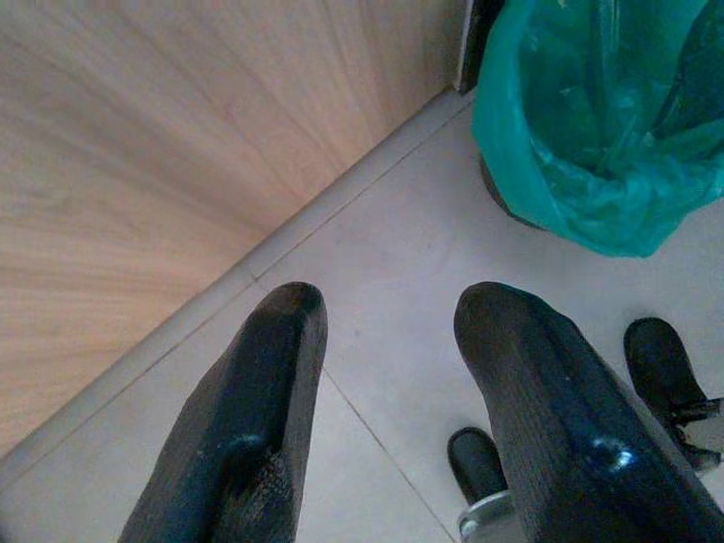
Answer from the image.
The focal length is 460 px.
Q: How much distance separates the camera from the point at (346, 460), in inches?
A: 26.8 in
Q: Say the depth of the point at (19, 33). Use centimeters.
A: 24.8 cm
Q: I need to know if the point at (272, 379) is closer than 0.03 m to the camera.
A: no
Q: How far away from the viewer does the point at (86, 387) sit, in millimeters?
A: 747 mm
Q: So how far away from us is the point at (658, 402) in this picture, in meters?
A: 0.608 m
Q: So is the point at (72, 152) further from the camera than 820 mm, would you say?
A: no
